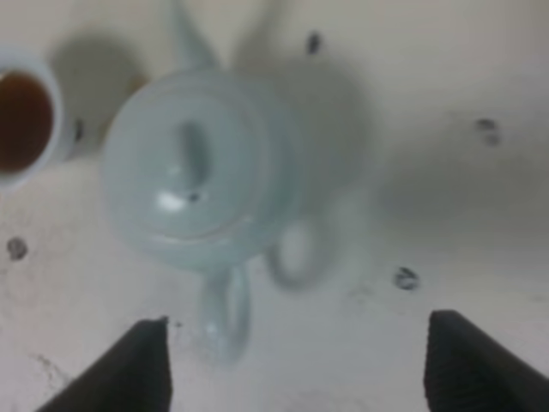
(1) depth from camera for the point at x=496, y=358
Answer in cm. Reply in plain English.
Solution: The camera is separated from the point at x=496, y=358 by 9.3 cm.
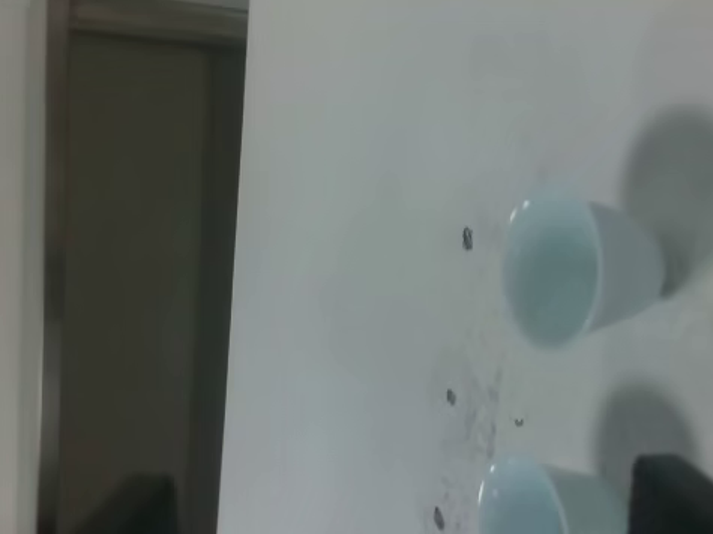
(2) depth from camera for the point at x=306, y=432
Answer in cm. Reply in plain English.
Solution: The camera is separated from the point at x=306, y=432 by 63.4 cm.
